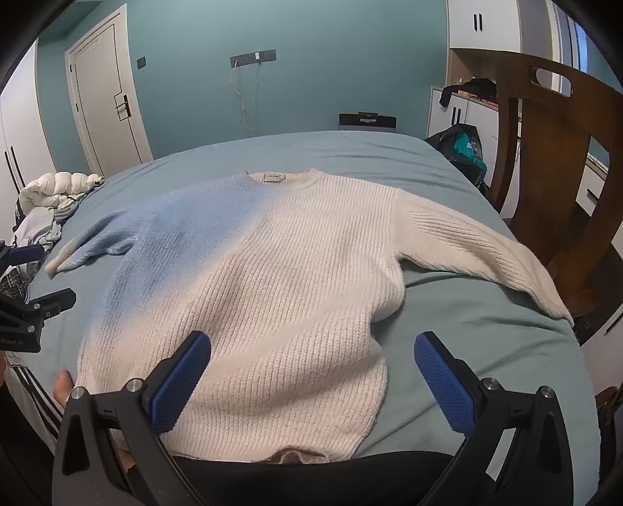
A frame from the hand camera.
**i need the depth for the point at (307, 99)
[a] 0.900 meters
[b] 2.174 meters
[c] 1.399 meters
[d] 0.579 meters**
[c]

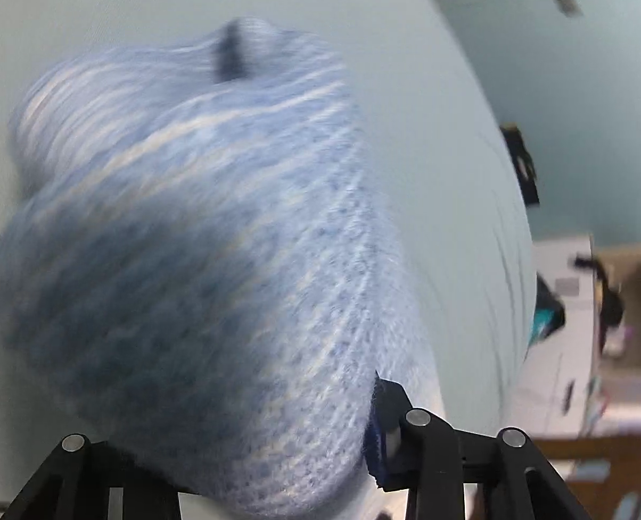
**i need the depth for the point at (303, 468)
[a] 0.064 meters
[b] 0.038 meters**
[a]

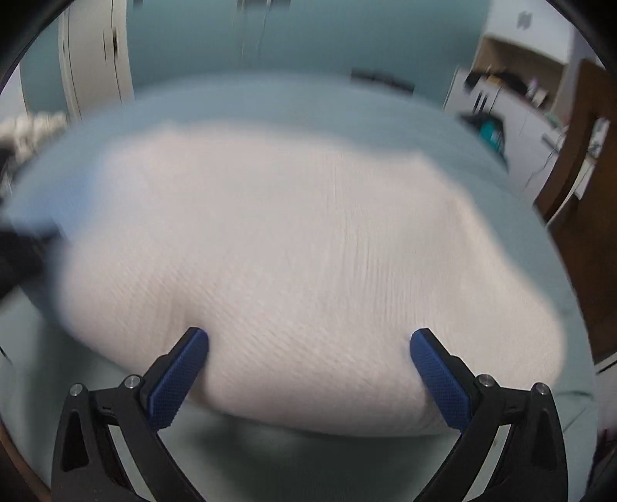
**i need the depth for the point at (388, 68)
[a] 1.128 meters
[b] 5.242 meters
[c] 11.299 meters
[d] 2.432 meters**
[a]

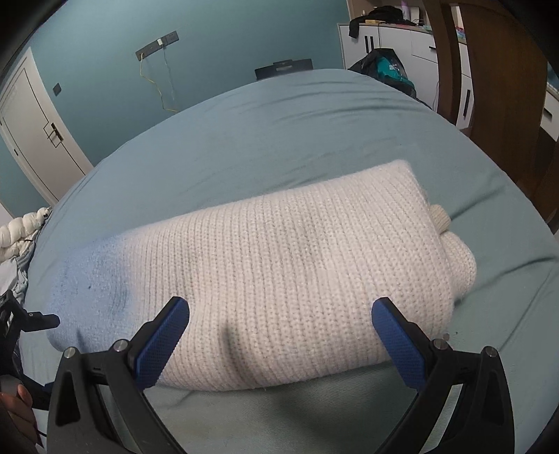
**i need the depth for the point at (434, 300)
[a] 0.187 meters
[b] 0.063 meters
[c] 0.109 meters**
[c]

